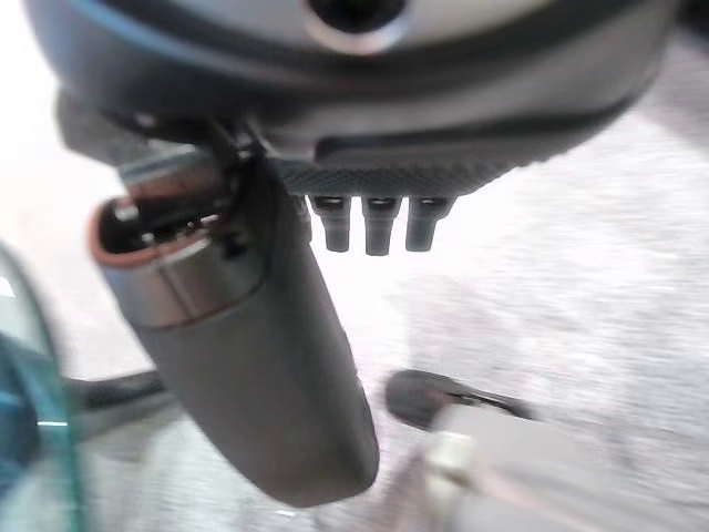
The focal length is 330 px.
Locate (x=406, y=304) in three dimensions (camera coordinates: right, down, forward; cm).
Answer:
(7.4, 4.1, 47.9)

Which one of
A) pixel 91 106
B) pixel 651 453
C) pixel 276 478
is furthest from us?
pixel 651 453

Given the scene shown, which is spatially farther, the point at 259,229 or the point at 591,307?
the point at 591,307

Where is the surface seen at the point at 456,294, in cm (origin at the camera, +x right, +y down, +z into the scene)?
(14.2, 2.5, 46.0)

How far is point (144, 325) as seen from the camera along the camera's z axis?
0.050 m

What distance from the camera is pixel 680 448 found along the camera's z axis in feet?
1.187

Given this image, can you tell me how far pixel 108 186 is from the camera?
0.747 metres

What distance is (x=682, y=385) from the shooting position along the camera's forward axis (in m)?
0.372

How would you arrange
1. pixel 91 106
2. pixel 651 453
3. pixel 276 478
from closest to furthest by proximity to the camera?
pixel 91 106, pixel 276 478, pixel 651 453

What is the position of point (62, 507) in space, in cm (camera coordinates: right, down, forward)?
(-14.7, 11.7, 16.5)

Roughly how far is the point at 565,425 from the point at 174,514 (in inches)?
22.65

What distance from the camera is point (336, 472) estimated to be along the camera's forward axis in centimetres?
7.7

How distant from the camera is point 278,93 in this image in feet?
0.157

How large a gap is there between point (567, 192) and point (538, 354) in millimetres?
219

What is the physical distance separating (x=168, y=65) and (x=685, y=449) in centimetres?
54.6

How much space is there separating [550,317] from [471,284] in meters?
0.102

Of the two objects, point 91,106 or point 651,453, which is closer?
point 91,106

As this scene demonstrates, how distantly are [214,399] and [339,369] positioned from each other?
0.024 metres

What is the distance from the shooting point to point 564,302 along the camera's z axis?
422 mm

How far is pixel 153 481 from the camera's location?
538 mm

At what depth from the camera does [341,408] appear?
73 mm

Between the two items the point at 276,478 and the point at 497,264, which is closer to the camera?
the point at 276,478

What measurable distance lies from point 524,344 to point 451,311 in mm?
97
